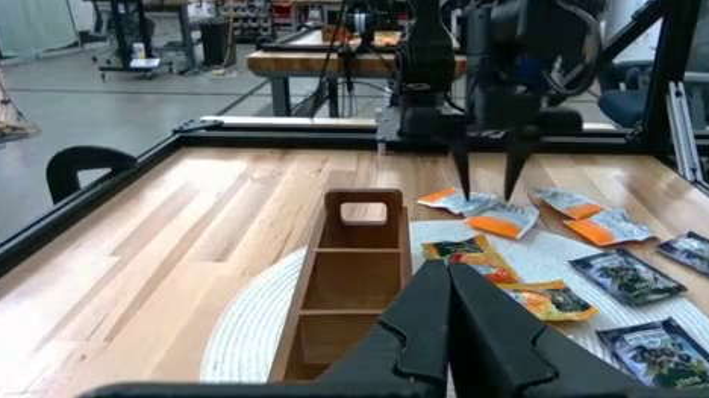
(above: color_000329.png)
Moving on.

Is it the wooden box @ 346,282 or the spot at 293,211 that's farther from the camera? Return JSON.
{"result": "spot at 293,211"}

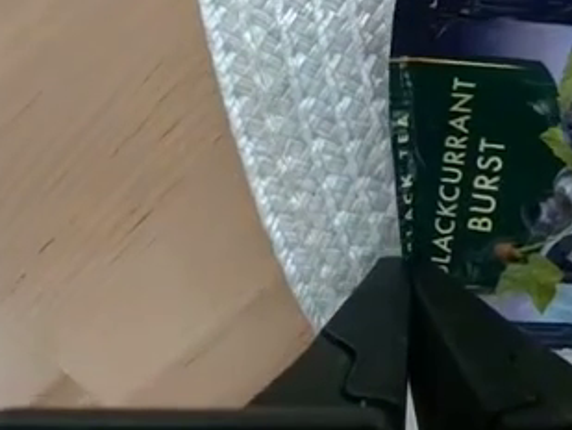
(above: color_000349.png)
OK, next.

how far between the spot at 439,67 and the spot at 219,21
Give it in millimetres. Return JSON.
{"result_mm": 35}

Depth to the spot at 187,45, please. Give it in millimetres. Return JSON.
{"result_mm": 96}

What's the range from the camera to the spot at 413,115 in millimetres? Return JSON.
{"result_mm": 93}

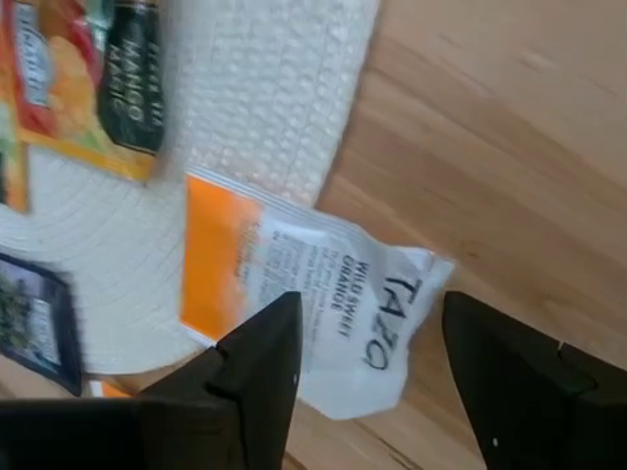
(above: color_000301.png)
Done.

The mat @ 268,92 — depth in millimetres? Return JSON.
{"result_mm": 116}

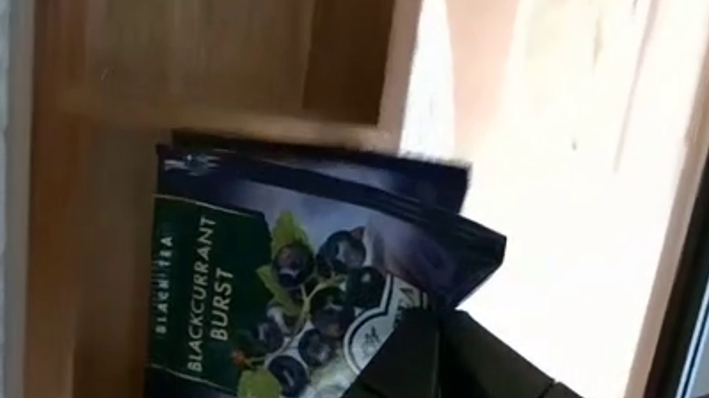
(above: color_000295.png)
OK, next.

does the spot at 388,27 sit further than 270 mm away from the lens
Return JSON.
{"result": false}

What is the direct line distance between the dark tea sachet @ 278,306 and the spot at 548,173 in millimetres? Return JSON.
{"result_mm": 169}

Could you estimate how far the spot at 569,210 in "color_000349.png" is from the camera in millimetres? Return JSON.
{"result_mm": 96}

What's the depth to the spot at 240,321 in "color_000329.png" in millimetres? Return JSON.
{"result_mm": 377}

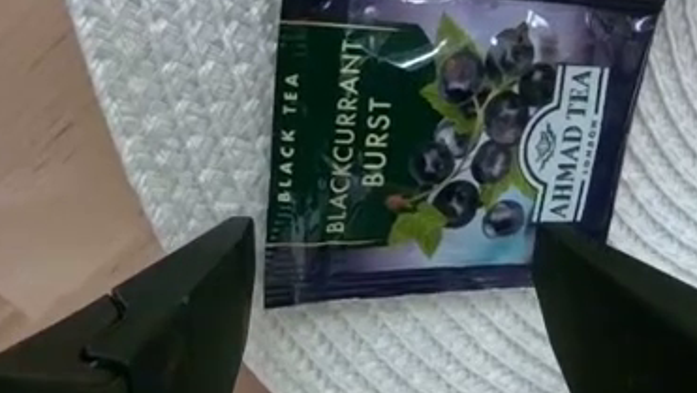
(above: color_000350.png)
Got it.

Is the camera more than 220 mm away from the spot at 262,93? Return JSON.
{"result": false}

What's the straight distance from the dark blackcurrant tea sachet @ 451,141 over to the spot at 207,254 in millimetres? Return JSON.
{"result_mm": 51}

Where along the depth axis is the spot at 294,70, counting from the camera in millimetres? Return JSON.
{"result_mm": 103}

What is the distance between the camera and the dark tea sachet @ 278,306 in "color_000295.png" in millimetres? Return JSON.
{"result_mm": 128}

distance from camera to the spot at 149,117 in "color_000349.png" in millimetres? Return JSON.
{"result_mm": 100}

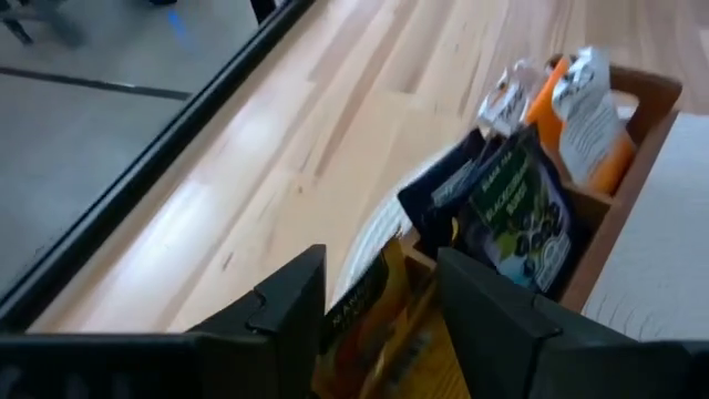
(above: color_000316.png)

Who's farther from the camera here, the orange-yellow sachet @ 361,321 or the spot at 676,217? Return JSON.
{"result": "spot at 676,217"}

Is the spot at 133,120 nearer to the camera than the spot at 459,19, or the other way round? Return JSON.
{"result": "spot at 459,19"}

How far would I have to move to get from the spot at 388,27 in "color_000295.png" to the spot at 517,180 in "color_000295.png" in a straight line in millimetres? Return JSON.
{"result_mm": 130}

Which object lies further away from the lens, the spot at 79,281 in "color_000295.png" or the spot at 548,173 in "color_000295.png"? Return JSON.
{"result": "spot at 548,173 in \"color_000295.png\""}

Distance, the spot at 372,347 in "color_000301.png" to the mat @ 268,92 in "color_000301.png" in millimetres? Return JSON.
{"result_mm": 78}

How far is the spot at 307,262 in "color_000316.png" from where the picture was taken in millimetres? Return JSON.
{"result_mm": 90}

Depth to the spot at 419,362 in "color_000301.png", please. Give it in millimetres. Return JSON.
{"result_mm": 119}

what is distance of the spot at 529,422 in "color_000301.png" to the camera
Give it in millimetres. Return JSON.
{"result_mm": 67}

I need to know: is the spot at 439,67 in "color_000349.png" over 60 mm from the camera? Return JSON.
{"result": true}

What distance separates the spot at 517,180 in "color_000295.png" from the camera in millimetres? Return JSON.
{"result_mm": 245}

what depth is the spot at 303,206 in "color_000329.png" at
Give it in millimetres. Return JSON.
{"result_mm": 569}

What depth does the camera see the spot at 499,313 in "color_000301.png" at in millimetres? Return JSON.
{"result_mm": 90}

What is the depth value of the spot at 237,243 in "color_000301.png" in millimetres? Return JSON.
{"result_mm": 138}

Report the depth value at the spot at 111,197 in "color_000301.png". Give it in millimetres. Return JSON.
{"result_mm": 165}

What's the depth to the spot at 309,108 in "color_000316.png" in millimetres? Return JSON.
{"result_mm": 374}

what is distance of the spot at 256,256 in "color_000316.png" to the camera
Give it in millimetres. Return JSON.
{"result_mm": 263}

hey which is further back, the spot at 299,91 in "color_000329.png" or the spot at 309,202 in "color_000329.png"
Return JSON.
{"result": "spot at 299,91 in \"color_000329.png\""}

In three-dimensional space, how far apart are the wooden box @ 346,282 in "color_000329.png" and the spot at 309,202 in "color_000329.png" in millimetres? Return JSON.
{"result_mm": 212}

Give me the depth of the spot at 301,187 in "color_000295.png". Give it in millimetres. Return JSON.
{"result_mm": 123}

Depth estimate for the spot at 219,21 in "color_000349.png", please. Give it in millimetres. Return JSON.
{"result_mm": 92}

